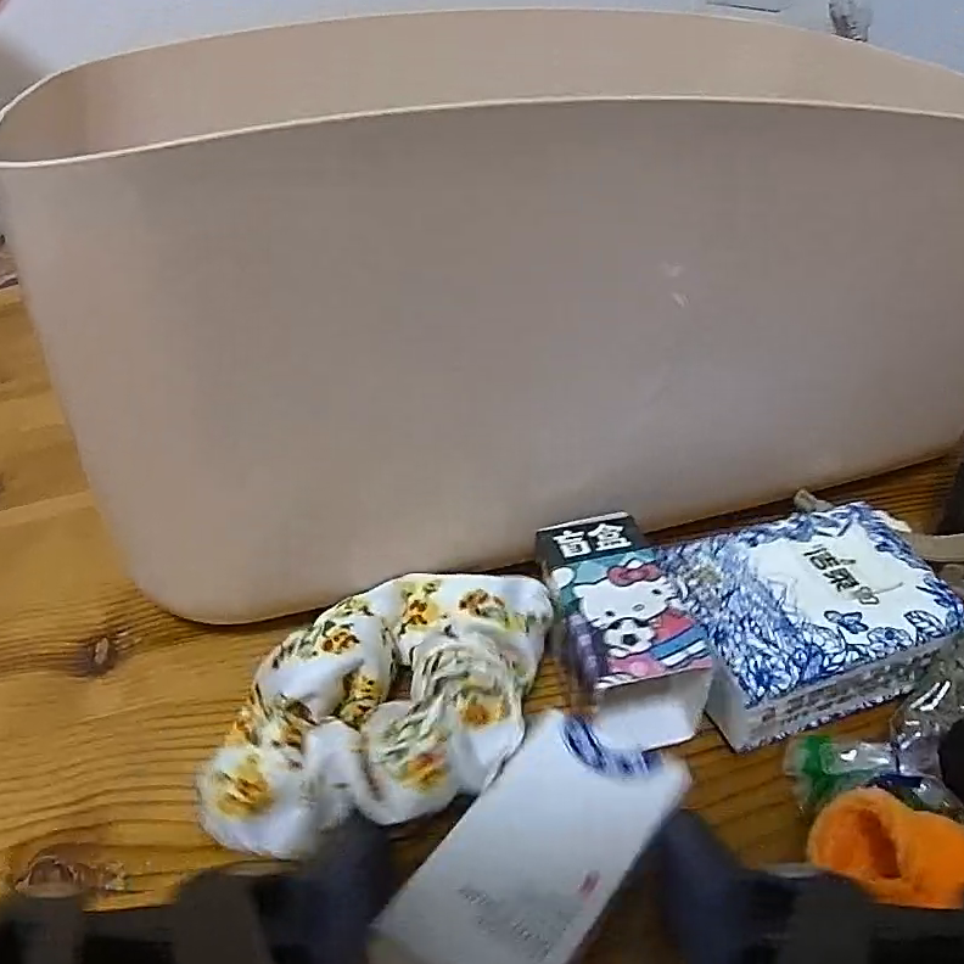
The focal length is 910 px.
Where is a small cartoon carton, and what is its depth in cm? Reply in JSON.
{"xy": [635, 650], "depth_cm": 17.8}
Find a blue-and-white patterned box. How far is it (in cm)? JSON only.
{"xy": [818, 612], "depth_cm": 18.7}
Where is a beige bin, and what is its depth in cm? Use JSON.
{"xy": [373, 298], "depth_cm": 15.4}
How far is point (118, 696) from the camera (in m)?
0.20
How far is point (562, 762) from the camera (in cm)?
16.7
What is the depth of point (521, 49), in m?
0.31
